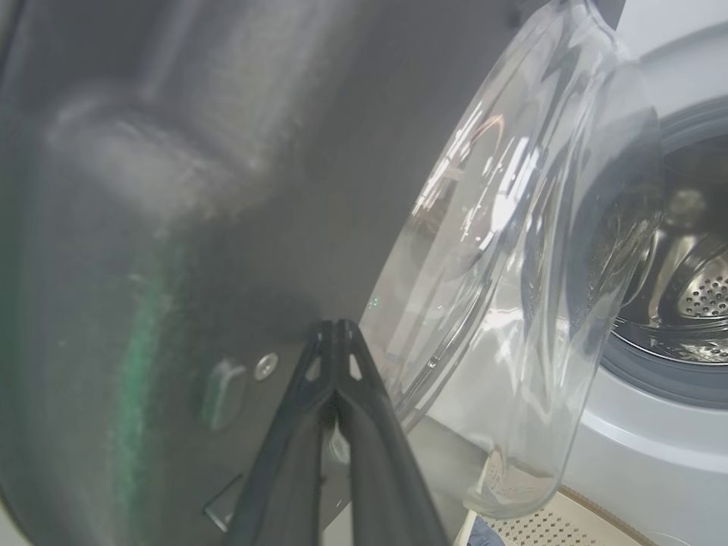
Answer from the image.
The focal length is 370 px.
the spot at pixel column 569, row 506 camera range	493 mm
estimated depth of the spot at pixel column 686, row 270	411 mm
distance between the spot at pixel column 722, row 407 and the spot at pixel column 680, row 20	387 mm
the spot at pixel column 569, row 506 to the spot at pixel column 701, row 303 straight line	298 mm
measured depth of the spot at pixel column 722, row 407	407 mm
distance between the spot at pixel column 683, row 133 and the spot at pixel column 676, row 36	83 mm
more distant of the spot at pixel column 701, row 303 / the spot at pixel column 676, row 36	The spot at pixel column 701, row 303
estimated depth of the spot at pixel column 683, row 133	335 mm
